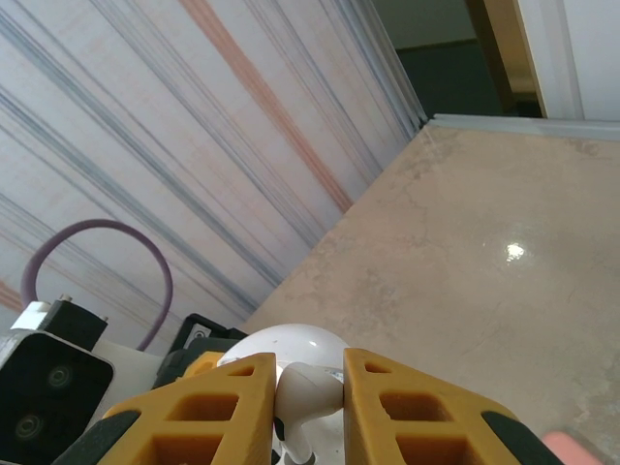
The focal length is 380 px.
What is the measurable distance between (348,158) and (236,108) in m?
0.266

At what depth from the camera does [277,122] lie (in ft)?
2.364

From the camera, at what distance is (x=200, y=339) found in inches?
6.92

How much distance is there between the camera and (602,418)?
1.131 feet

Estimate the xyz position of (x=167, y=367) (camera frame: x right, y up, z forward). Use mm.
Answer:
(-64, -63, 174)

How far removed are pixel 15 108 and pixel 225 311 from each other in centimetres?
48.1

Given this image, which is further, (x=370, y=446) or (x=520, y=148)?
(x=520, y=148)

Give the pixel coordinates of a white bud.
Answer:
(308, 392)

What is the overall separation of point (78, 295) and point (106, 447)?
68.2cm

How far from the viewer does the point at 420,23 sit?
9.256 ft

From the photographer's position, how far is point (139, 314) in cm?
69.2

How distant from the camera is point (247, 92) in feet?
2.221

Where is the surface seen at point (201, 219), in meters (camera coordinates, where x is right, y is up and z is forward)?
(-0.196, 0.020, 0.700)

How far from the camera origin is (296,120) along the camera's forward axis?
73.8cm

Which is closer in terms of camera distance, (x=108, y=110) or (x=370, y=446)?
(x=370, y=446)

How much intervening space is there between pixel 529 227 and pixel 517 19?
1.134ft

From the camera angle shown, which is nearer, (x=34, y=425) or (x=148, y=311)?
(x=34, y=425)

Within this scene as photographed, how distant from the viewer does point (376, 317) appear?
56.1 centimetres
